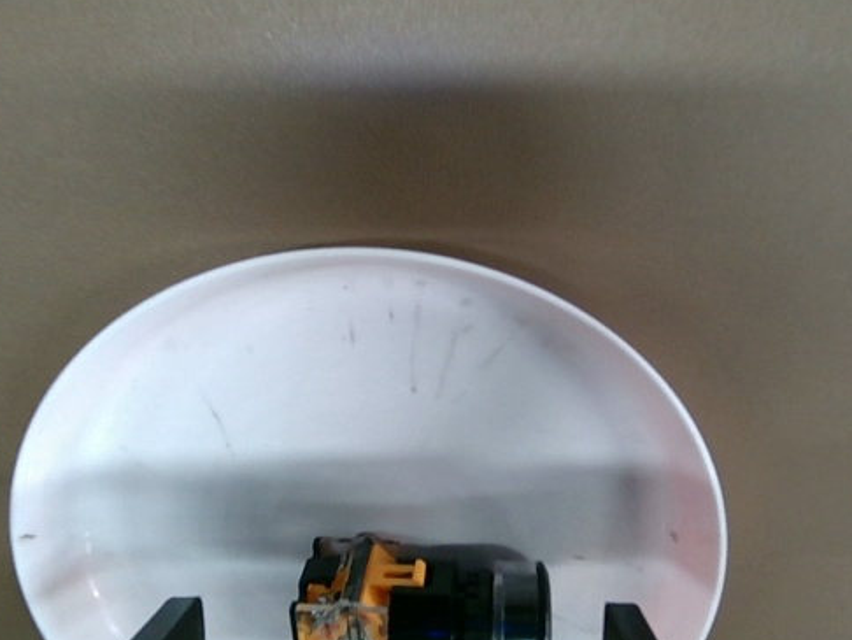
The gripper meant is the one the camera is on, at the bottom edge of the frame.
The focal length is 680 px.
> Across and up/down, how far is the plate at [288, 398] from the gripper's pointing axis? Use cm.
3 centimeters to the left, 5 centimeters up
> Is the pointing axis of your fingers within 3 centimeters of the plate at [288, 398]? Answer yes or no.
no
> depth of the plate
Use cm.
around 18 centimeters
